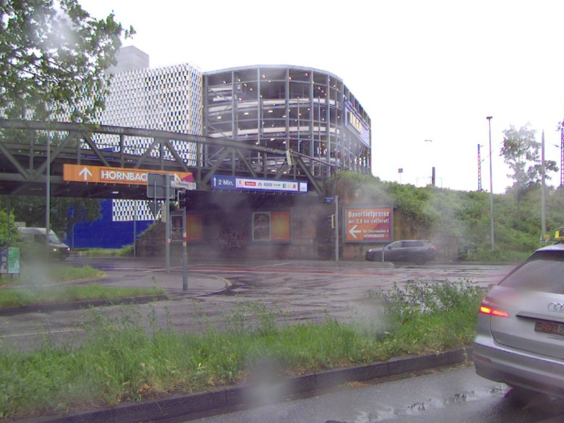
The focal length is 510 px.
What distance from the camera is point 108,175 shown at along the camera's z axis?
32.4 m

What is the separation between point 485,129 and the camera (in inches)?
1581

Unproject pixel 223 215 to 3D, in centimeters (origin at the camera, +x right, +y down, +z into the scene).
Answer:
(-535, 35, 4575)

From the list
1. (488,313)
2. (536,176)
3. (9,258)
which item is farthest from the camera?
(536,176)

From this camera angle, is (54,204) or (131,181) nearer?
(131,181)

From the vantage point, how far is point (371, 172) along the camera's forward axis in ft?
144

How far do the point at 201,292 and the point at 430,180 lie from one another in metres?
39.7

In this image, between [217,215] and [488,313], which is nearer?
[488,313]

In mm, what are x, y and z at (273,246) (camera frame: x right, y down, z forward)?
(-859, 2899, 44038)

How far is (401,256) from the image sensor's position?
35154mm

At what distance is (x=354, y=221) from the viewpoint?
1645 inches

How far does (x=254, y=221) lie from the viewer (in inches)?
1752

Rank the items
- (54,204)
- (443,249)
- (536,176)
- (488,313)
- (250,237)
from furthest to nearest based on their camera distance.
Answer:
1. (54,204)
2. (536,176)
3. (250,237)
4. (443,249)
5. (488,313)

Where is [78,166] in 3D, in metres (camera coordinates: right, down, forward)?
(-12.98, -2.77, 31.29)

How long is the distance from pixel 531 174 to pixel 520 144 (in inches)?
112

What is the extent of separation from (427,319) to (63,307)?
8.26 metres

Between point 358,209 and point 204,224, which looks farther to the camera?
point 204,224

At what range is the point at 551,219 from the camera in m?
51.2

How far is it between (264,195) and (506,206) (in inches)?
950

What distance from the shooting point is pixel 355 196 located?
138 ft

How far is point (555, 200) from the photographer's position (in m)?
61.0

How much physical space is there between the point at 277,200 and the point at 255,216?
103 inches

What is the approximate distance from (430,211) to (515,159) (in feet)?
46.1
